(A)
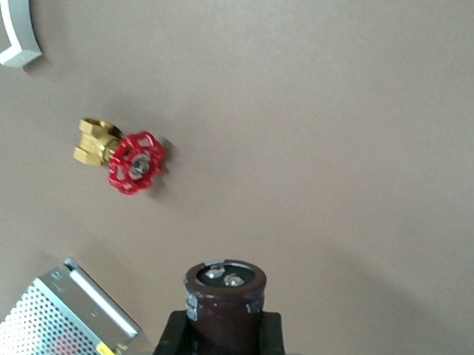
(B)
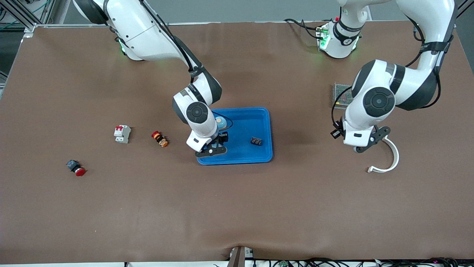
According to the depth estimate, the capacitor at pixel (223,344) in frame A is 145 mm from the camera.
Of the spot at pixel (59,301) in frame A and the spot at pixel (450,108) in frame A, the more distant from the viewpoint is the spot at pixel (59,301) in frame A.
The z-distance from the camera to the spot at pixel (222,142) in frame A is 342 mm.
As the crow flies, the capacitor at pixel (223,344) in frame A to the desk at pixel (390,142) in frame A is 215 mm.
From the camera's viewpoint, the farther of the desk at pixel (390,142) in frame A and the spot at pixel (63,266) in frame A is the spot at pixel (63,266) in frame A.
